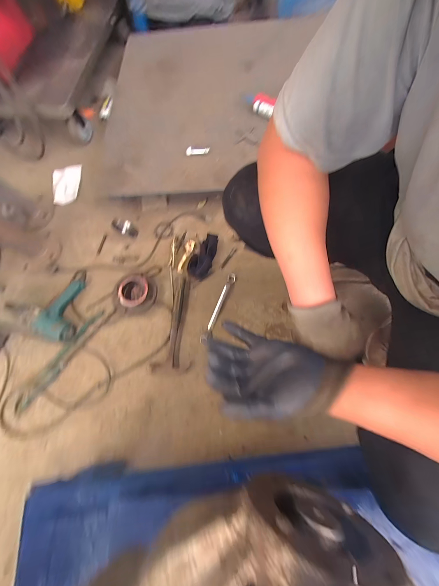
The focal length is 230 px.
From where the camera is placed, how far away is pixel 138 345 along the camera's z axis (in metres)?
0.813

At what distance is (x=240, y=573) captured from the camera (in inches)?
8.90

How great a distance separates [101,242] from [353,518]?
1008 mm

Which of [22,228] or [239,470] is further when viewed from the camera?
[22,228]

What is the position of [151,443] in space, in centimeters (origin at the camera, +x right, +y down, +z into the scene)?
(-19.1, 42.8, 73.4)

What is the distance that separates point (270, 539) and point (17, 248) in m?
1.095

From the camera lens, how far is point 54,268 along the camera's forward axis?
0.906 metres

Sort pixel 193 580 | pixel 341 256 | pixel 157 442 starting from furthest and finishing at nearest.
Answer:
1. pixel 157 442
2. pixel 341 256
3. pixel 193 580

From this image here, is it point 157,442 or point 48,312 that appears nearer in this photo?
point 157,442

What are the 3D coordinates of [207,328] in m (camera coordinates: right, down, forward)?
(-0.032, 0.107, 0.789)

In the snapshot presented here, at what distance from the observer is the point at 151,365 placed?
30.17 inches

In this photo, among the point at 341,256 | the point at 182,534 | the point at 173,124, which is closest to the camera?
the point at 182,534

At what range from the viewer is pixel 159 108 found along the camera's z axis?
1093 millimetres

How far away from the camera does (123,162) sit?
33.37 inches

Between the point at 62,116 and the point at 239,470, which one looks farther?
the point at 62,116

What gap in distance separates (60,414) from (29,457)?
146 mm

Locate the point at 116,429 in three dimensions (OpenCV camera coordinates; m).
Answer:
(-0.303, 0.398, 0.759)

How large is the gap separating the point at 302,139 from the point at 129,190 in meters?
0.756

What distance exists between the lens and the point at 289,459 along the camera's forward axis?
51.1 centimetres

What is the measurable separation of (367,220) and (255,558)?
51.5cm

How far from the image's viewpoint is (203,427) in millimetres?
726

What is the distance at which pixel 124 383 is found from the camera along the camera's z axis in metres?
0.788

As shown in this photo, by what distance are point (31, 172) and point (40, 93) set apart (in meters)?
0.412
